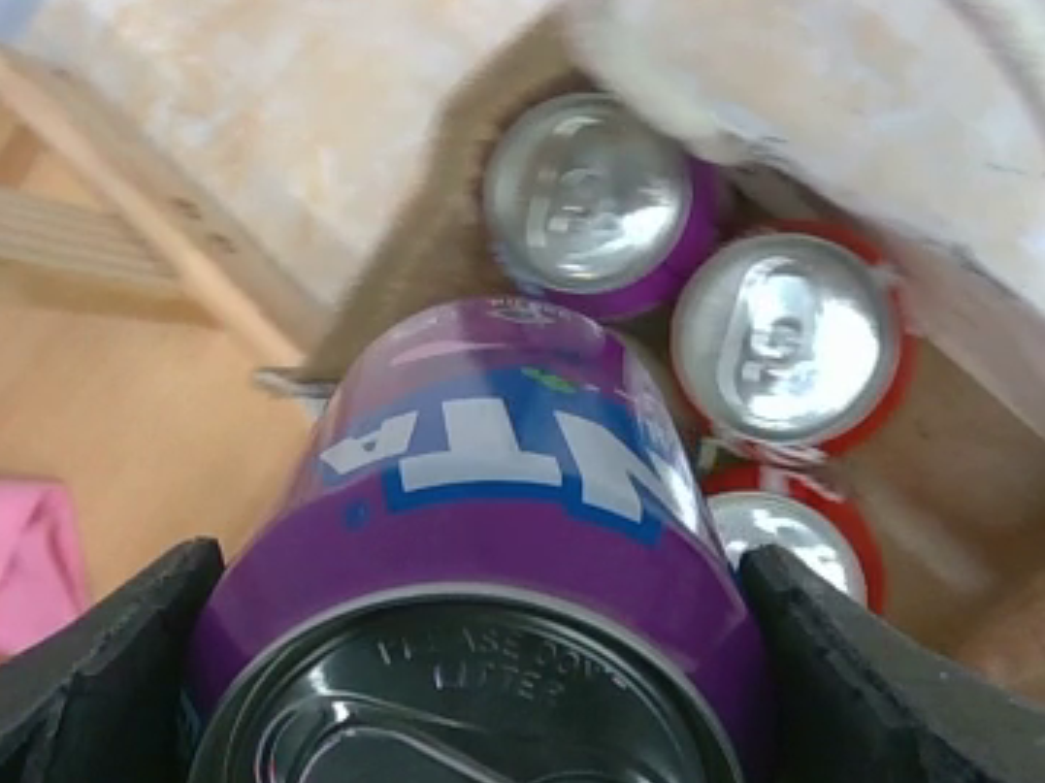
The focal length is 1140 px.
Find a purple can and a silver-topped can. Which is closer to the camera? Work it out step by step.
Purple can: pixel (478, 688), depth: about 10.1 cm
Silver-topped can: pixel (601, 211), depth: about 30.5 cm
Compare the depths: 10.1 < 30.5
Closer to the camera: purple can
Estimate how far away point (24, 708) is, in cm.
9.1
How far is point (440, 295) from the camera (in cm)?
33.7
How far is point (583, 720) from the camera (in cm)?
10.2
